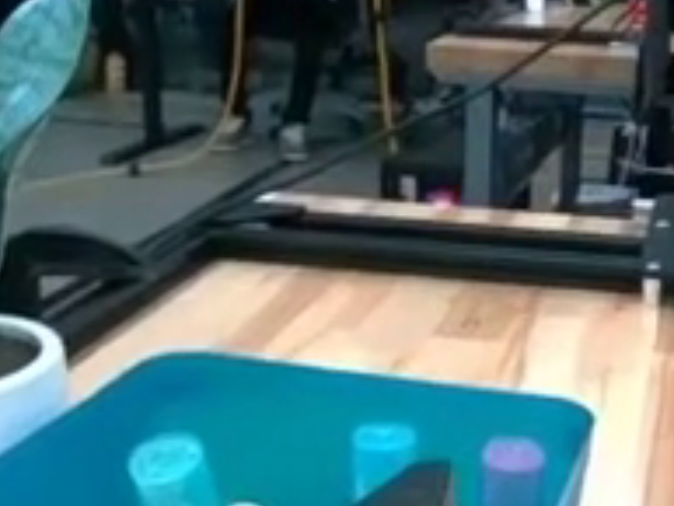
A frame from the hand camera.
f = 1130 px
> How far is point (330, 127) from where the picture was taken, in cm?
around 426.0 centimeters
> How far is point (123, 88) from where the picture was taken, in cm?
around 498.4 centimeters
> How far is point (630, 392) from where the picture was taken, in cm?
around 58.1 centimeters
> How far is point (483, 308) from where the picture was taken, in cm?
around 71.5 centimeters
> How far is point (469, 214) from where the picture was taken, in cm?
around 91.4 centimeters
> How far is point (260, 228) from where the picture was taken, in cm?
around 84.2 centimeters
